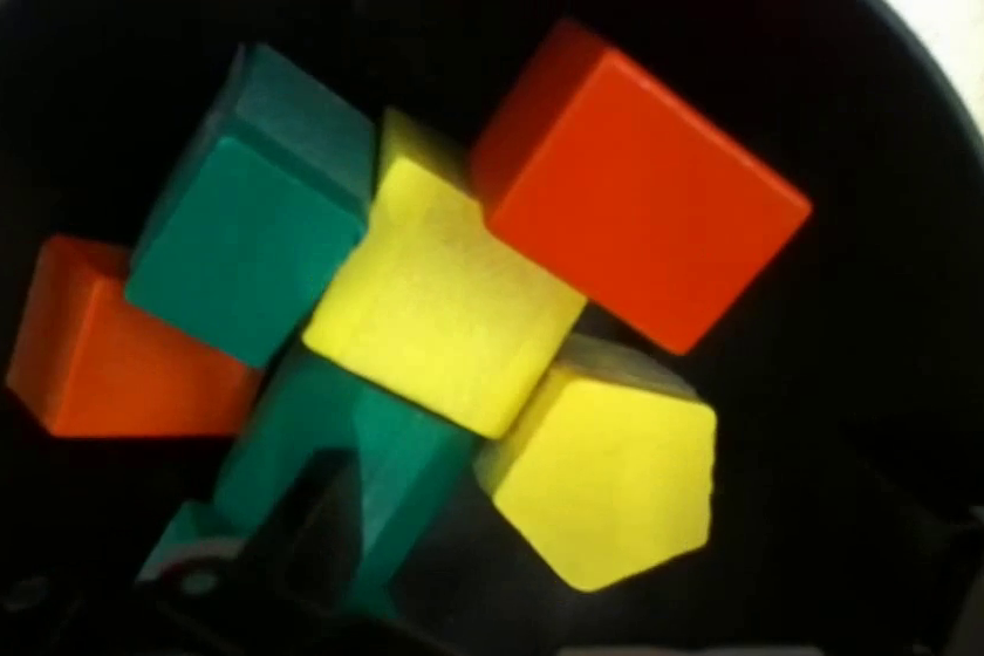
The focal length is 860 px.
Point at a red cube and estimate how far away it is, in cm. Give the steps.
Position in the image: (655, 199)
Endpoints: (559, 278), (692, 108)
Span in the image = sqrt((692 - 559)^2 + (278 - 108)^2) = 216 px
True span: about 2.9 cm
Depth = focal length * true span / span in the image = 860 * 2.9 / 216 = 11.5 cm
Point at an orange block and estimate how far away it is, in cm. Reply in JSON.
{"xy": [134, 363], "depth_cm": 13.9}
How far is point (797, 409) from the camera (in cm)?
16.5
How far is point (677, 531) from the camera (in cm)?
15.8
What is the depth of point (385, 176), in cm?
13.0
